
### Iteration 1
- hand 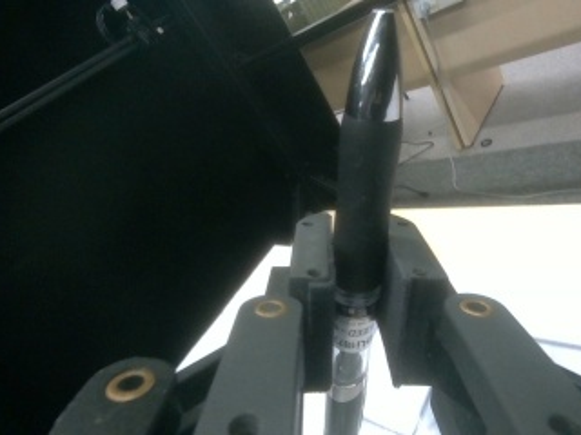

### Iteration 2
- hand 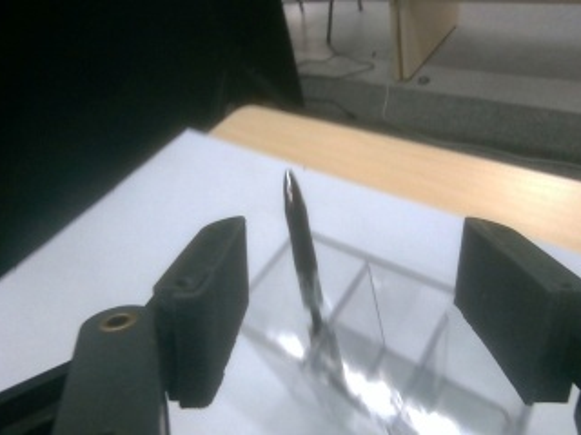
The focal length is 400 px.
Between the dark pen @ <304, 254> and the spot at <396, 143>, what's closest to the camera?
the dark pen @ <304, 254>
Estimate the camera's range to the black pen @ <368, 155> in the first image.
0.078 m
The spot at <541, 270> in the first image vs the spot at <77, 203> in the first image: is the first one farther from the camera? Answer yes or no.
no
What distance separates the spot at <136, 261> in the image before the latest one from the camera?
1.186 m
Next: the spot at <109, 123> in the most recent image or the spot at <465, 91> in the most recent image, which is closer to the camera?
the spot at <109, 123> in the most recent image
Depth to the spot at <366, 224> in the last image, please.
0.342 m
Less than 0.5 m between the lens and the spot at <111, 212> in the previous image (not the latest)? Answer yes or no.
no
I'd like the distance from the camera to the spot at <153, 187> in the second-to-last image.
1.215 m
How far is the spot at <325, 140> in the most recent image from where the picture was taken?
0.473 m
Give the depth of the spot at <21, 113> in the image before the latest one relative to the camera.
1.017 m
